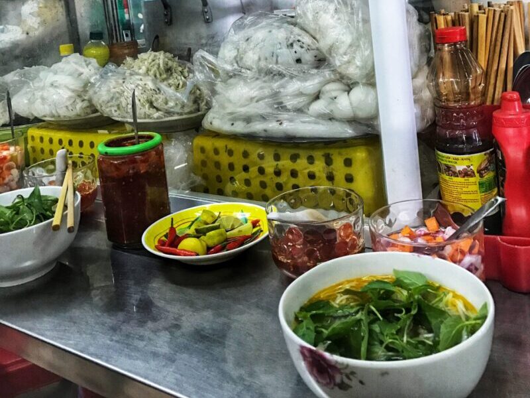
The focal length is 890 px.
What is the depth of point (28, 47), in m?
1.446
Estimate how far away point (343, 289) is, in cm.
85.8
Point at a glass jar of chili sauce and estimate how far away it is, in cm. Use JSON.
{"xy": [132, 186], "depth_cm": 108.0}
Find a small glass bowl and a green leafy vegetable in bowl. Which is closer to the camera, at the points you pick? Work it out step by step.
Small glass bowl: at (416, 219), depth ≈ 98.2 cm
Green leafy vegetable in bowl: at (387, 318), depth ≈ 81.3 cm
Compare the depths: 81.3 < 98.2
Closer: green leafy vegetable in bowl
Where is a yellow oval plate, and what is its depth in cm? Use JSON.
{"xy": [192, 215], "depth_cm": 112.2}
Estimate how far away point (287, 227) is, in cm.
95.6
